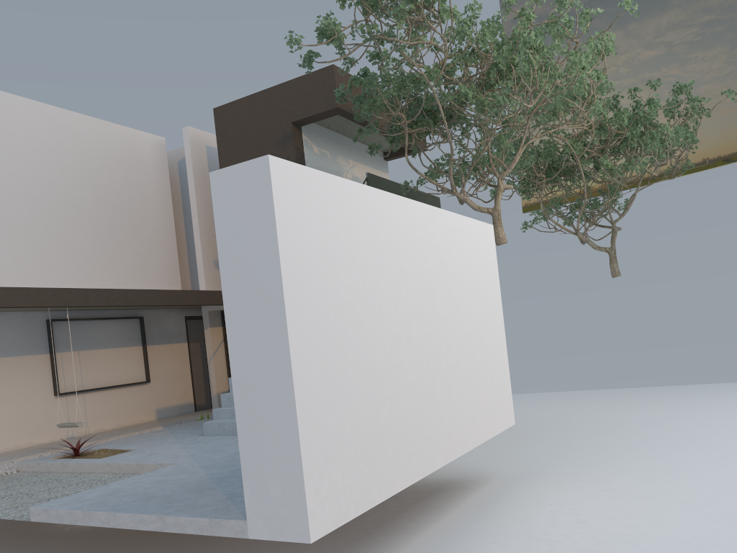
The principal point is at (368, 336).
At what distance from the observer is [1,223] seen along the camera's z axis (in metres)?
10.1

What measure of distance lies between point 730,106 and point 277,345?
18021mm

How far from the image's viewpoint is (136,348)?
480 inches

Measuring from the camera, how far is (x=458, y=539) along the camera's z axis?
5.55 m

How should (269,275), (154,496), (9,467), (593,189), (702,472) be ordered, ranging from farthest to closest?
(593,189)
(9,467)
(702,472)
(154,496)
(269,275)

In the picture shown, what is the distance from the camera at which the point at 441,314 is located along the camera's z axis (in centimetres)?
589

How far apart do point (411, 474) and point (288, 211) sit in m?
2.33

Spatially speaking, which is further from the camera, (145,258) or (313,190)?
(145,258)

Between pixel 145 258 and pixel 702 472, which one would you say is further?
pixel 145 258

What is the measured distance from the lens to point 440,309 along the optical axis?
587 cm

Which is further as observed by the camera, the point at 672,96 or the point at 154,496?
the point at 672,96

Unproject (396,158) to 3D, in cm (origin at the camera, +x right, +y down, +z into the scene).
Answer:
(62, -398, 1417)

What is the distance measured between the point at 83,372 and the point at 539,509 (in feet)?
27.5

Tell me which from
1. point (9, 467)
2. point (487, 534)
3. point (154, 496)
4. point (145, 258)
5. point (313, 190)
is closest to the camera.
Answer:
point (313, 190)

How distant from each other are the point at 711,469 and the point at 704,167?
541 inches

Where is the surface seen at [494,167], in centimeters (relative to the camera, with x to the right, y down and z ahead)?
(186, -251, 942)

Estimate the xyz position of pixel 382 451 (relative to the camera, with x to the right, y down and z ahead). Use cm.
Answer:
(10, 84, 469)

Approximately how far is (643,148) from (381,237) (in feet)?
33.8

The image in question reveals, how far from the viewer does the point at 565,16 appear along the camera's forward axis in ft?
26.8

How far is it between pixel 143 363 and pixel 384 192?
339 inches

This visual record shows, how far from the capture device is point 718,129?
17.5m

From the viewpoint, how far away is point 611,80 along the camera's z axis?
19504mm

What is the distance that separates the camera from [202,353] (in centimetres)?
1378
